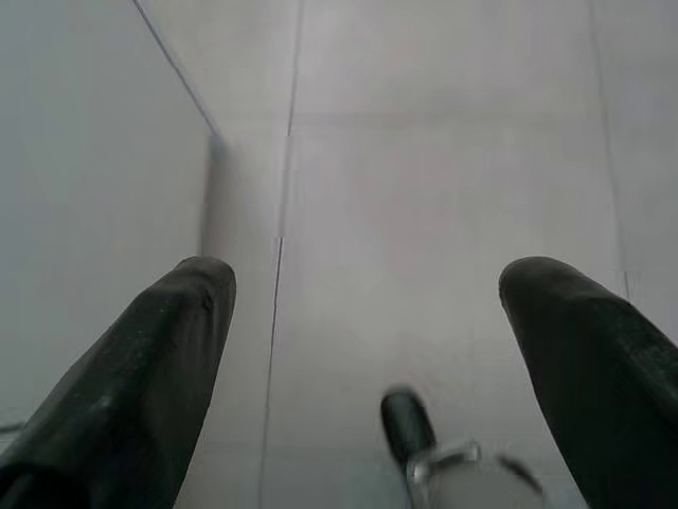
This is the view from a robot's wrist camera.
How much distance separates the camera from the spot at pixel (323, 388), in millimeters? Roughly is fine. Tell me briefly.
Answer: 674 mm.
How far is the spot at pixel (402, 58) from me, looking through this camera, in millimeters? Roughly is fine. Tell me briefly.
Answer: It's about 824 mm away.
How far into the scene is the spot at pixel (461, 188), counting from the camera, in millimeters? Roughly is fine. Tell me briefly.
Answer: 743 mm or so.
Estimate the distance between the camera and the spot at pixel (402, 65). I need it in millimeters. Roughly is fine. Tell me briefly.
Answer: Its depth is about 820 mm.
